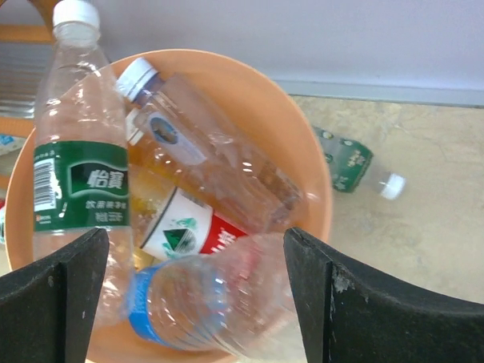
### With respect to the gripper, is the bottle seen at [81, 142] located on the left or on the right?
Left

### From fingertips to the bin seen at [250, 98], what's the distance? [cm]
15.5 cm

### Report the depth value at the bottle seen at [81, 142]. [cm]
21.7 cm

